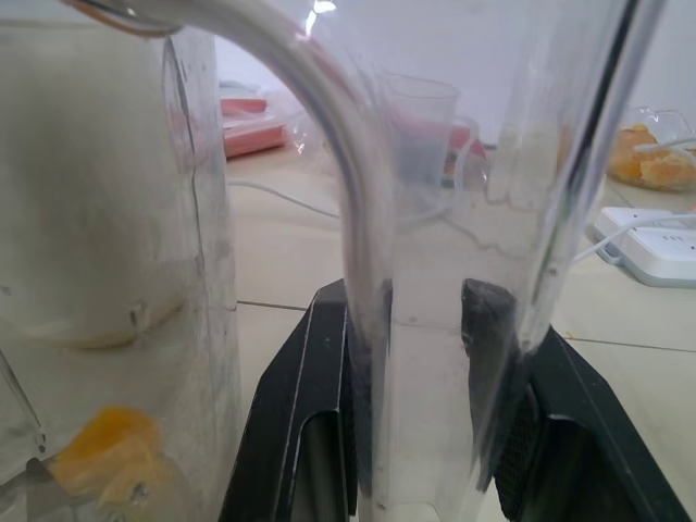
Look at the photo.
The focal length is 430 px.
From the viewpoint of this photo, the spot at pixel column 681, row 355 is 10 in away.
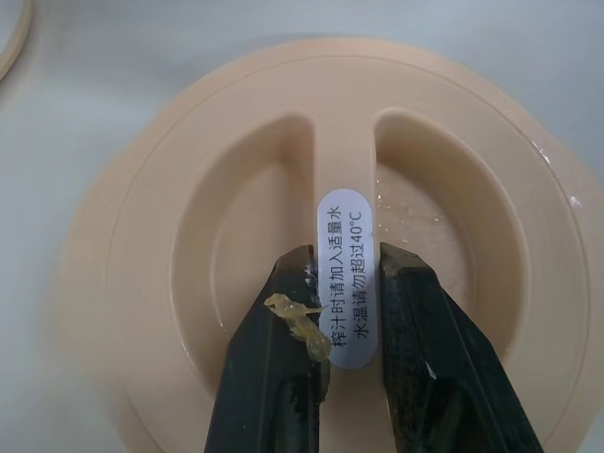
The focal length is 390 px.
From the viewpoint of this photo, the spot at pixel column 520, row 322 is 4 in away.
